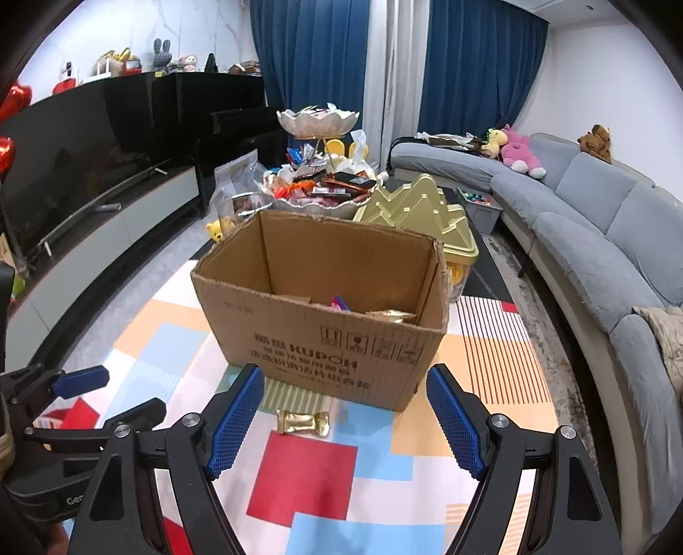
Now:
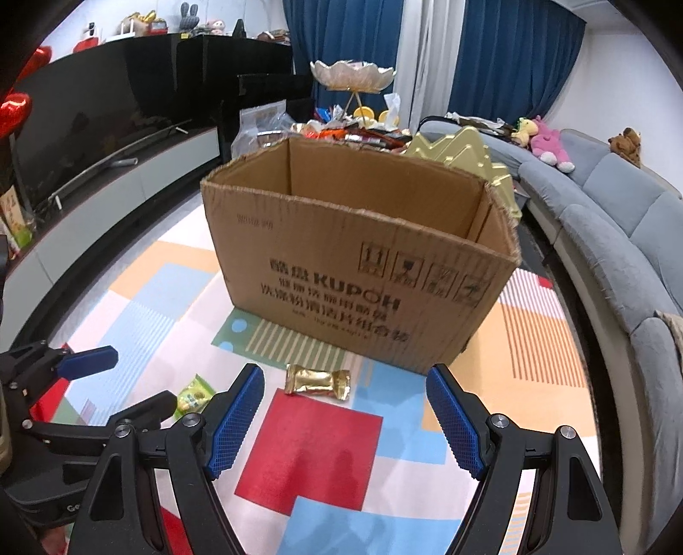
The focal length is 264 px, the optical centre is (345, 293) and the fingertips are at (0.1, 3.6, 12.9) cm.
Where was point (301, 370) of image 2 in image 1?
[288, 414]
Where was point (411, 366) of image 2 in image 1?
[378, 404]
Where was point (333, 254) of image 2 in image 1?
[301, 332]
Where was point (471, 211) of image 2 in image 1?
[423, 267]
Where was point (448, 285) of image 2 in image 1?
[391, 351]
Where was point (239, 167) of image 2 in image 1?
[220, 250]
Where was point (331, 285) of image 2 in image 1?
[303, 352]
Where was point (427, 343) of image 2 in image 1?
[385, 388]
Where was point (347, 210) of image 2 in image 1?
[306, 304]
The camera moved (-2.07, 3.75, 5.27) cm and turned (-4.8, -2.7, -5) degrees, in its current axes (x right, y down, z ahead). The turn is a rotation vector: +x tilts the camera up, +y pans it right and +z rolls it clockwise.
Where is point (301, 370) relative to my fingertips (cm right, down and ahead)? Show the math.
In image 1: (288, 414)
Lens distortion: too large to triangulate
Estimated depth ~ 22.4 cm
Right of the camera ~ -3.9 cm
Down from the camera ~ 6.8 cm
Offset = (right, down, depth) - fingertips = (-3.9, 6.8, 22.4) - (0.1, 3.6, 12.9) = (-4.0, 3.2, 9.5) cm
Between the fingers? no
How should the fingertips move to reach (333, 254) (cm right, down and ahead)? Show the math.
In image 1: (301, 332)
Lens distortion: small
With the camera's turn undone = (301, 332) rotated by (4.8, 2.7, 5) degrees = (312, 306)
Shift in y = 306 - 254 = 52 px
Pixels from centre = 306 - 293 = 13 px
Depth = (focal length * move down - pixels from centre * move ahead) / shift = (264 * 3.75 - 13 * 5.27) / 52 = (990 - 68.51) / 52 = 921.49 / 52 = 17.7 cm
Right of the camera = (x - centre x) * depth / focal length = (333 - 345) * 17.7 / 264 = -0.8 cm
Down from the camera = (y - centre y) * depth / focal length = (254 - 293) * 17.7 / 264 = -2.6 cm
Offset = (right, down, depth) - fingertips = (-0.8, -2.6, 17.7) - (0.1, 3.6, 12.9) = (-0.9, -6.2, 4.8) cm
Between the fingers? no
